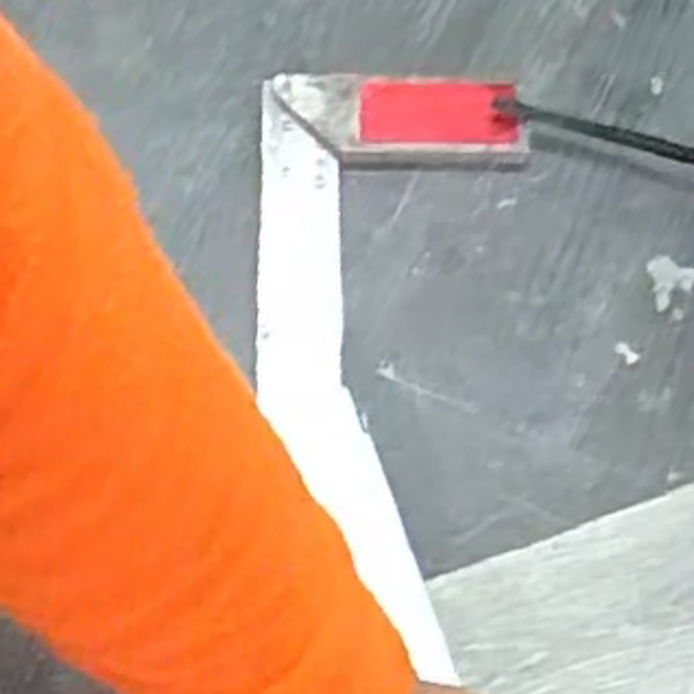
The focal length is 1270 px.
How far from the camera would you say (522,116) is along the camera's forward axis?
1.950 feet

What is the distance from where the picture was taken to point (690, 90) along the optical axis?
0.618 meters

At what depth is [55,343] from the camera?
0.731ft

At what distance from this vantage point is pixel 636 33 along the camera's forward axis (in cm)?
63.1

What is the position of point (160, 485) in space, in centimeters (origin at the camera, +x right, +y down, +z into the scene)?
(-3.8, 2.8, 25.7)

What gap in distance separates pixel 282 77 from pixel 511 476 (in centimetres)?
21.1

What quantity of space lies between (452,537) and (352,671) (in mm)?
198

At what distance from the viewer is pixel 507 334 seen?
22.31 inches

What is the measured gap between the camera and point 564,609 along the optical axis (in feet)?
1.705

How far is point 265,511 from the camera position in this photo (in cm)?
29.1

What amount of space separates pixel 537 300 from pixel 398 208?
7.5 cm

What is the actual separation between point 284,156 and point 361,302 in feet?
0.265

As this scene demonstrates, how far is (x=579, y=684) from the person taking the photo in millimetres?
508

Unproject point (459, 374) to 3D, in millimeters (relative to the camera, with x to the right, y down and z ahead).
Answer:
(48, 12, 558)

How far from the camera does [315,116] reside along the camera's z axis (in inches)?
23.11

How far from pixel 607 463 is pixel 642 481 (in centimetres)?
1.6

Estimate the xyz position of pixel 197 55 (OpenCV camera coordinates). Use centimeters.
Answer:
(-7.2, -13.9, 60.4)

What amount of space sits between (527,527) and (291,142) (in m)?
0.205
